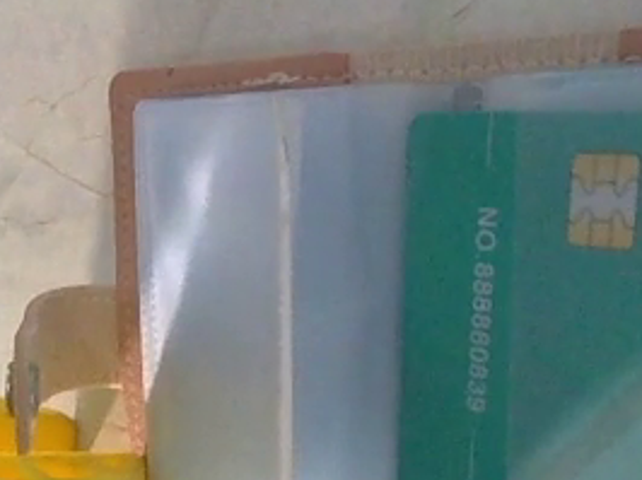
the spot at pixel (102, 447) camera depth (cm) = 20.4
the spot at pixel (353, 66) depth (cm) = 15.1
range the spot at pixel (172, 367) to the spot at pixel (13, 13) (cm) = 9.3
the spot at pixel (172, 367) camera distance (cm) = 17.3
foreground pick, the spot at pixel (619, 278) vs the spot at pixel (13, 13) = spot at pixel (619, 278)
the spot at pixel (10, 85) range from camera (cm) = 21.7
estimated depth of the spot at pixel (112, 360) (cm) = 19.1
